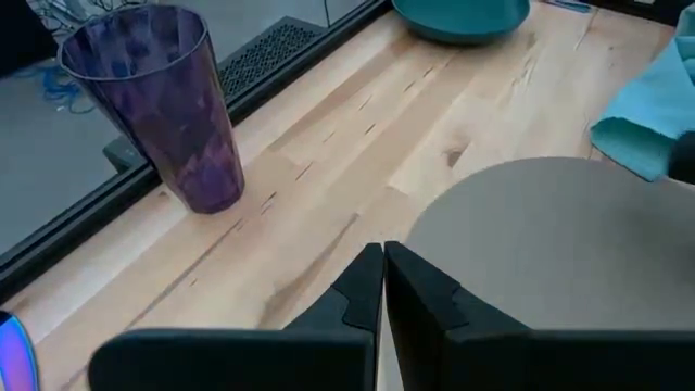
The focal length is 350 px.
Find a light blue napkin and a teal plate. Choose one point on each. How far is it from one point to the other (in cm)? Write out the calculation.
Light blue napkin: pixel (647, 117), depth: about 36.7 cm
Teal plate: pixel (457, 22), depth: about 52.6 cm
Difference in the image plane: about 23.6 cm
Depth difference = 52.6 - 36.7 = 15.9 cm
Distance = sqrt(difference in the image plane^2 + depth difference^2) = sqrt(23.6^2 + 15.9^2) = 28.5 cm
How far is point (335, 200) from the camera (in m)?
0.340
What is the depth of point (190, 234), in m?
0.320
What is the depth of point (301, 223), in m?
0.326
